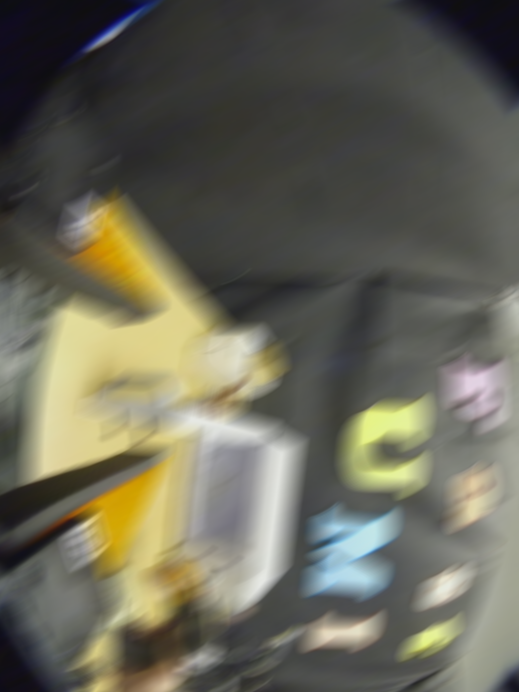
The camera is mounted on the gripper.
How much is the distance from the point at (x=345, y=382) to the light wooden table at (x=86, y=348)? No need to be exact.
95 cm
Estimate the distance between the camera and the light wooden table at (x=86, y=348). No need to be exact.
41 cm
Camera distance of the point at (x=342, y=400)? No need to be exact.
99 cm
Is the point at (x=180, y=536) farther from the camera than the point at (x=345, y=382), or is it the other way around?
The point at (x=345, y=382)
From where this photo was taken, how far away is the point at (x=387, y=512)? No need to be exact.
79 cm
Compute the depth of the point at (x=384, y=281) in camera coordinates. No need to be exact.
105 cm
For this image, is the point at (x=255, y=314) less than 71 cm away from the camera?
No
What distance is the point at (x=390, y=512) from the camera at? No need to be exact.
79 cm
